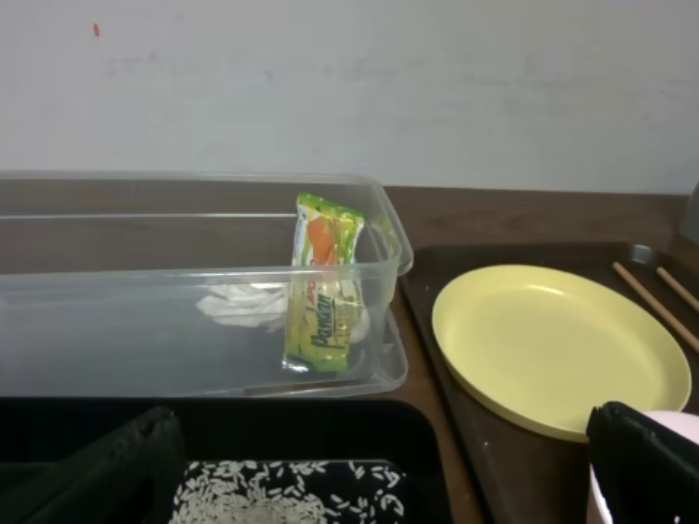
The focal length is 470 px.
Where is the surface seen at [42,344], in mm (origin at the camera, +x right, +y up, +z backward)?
(-162, -44, -262)

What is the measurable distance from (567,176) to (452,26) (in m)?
0.256

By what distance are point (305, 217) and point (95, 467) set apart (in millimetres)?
287

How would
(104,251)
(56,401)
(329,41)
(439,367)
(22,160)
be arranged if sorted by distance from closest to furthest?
(56,401)
(439,367)
(104,251)
(329,41)
(22,160)

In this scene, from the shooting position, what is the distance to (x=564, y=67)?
1.814 feet

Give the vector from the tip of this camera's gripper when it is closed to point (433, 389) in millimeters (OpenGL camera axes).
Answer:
(51, -52, -223)

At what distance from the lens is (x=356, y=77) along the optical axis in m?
0.546

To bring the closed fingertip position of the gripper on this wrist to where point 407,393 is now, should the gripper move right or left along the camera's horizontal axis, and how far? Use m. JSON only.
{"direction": "right", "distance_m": 0.033}

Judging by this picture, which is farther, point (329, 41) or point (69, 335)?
point (329, 41)

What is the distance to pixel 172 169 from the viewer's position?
59.0 cm

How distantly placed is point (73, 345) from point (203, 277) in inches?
3.32

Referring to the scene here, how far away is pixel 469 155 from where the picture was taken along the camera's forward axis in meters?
0.602

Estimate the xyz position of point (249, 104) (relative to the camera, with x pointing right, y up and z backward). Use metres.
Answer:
(-0.114, 0.183, -0.556)

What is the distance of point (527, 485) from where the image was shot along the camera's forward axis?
0.844ft

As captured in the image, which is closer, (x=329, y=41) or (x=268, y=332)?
(x=268, y=332)

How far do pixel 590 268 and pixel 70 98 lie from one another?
23.05 inches

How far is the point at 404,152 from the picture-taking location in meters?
0.596

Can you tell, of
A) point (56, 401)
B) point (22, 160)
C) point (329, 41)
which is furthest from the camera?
point (22, 160)

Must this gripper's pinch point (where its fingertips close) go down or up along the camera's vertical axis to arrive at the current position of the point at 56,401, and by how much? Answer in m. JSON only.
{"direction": "down", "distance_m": 0.036}

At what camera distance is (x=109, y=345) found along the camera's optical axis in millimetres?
271

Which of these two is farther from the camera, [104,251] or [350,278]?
[104,251]

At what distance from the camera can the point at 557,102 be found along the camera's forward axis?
0.574 meters

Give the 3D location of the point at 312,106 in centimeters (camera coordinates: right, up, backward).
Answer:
(-4.2, 18.3, -56.1)

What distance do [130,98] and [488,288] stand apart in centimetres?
44.2

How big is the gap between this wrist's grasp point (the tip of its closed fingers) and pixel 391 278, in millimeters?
182

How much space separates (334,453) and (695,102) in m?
0.643

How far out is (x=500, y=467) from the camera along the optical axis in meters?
0.267
